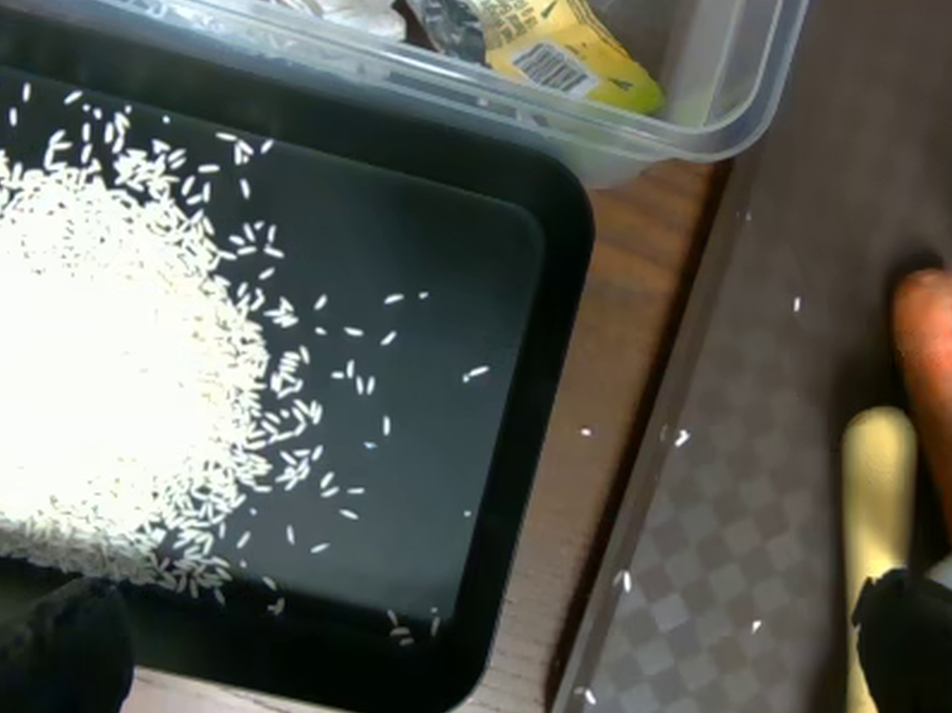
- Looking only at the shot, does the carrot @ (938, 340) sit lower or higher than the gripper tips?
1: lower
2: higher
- 2
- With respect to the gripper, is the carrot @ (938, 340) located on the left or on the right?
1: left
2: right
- 2
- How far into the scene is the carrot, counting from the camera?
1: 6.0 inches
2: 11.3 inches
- 2
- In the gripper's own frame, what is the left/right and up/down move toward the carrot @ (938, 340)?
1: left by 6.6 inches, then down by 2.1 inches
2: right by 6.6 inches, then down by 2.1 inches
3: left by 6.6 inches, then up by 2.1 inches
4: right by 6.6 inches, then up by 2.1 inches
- 2
